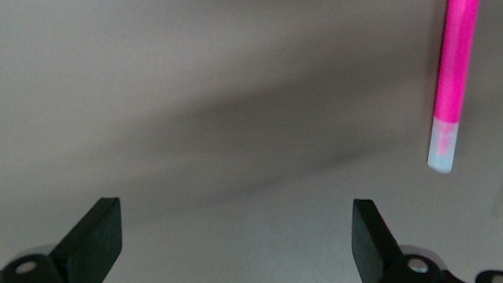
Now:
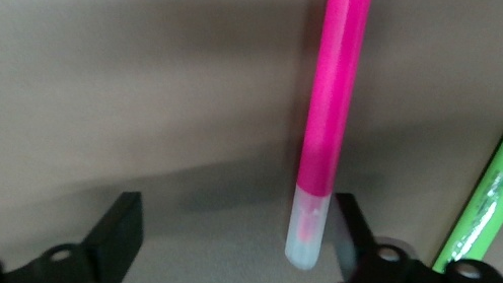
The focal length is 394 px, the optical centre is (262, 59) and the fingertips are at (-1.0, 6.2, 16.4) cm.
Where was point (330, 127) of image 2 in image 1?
[457, 78]
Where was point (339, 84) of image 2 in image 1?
[461, 53]
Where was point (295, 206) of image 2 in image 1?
[434, 132]
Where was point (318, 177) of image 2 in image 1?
[451, 110]
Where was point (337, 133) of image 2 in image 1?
[462, 81]
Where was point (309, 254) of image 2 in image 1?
[447, 163]
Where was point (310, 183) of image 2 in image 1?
[445, 114]
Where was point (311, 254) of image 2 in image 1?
[448, 163]
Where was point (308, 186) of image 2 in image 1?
[444, 117]
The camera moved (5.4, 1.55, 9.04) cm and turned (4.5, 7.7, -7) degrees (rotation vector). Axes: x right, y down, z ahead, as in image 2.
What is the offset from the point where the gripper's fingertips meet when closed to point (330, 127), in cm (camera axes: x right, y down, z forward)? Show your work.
Match in image 1: (457, 78)
Lens distortion: small
Without the rotation = (457, 78) rotated by (-4.5, -7.7, 7) degrees = (391, 127)
Parallax in x = 391 - 330 = 61 px
Pixels from centre = 391 - 262 = 129 px
Depth = (focal length × move right - pixels from centre × move ahead) / parallax = (394 × 5.4 - 129 × 9.04) / 61 = (2127.6 - 1166.16) / 61 = 961.44 / 61 = 15.8 cm
Right of the camera = (x - centre x) × depth / focal length = (330 - 262) × 15.8 / 394 = 2.7 cm
Down from the camera = (y - centre y) × depth / focal length = (127 - 59) × 15.8 / 394 = 2.7 cm
Offset = (right, down, depth) - fingertips = (2.7, 2.7, 15.8) - (-1.0, 6.2, 16.4) = (3.7, -3.5, -0.6) cm
If I closed now, would that point be between the fingertips? no
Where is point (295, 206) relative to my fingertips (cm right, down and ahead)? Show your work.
Match in image 1: (434, 132)
Lens distortion: small
Without the rotation = (434, 132) rotated by (-4.5, -7.7, 7) degrees = (365, 177)
Parallax in x = 365 - 295 = 70 px
Pixels from centre = 365 - 262 = 103 px
Depth = (focal length × move right - pixels from centre × move ahead) / parallax = (394 × 5.4 - 103 × 9.04) / 70 = (2127.6 - 931.12) / 70 = 1196.48 / 70 = 17.1 cm
Right of the camera = (x - centre x) × depth / focal length = (295 - 262) × 17.1 / 394 = 1.4 cm
Down from the camera = (y - centre y) × depth / focal length = (206 - 59) × 17.1 / 394 = 6.4 cm
Offset = (right, down, depth) - fingertips = (1.4, 6.4, 17.1) - (-1.0, 6.2, 16.4) = (2.4, 0.2, 0.7) cm
If I closed now, would that point be between the fingertips? maybe
